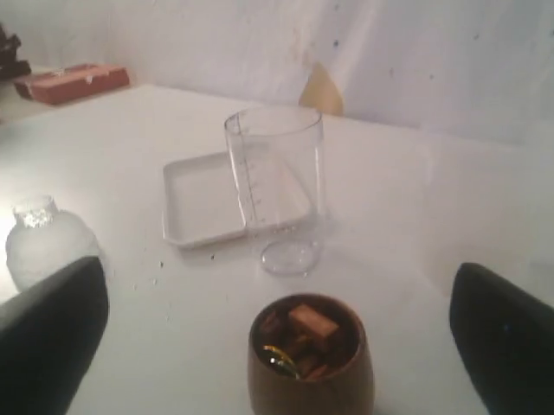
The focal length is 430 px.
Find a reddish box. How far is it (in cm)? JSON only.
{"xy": [74, 82], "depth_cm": 117.1}
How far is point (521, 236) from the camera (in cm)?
45.2
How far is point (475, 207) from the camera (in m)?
0.514
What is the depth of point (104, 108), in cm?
113.9
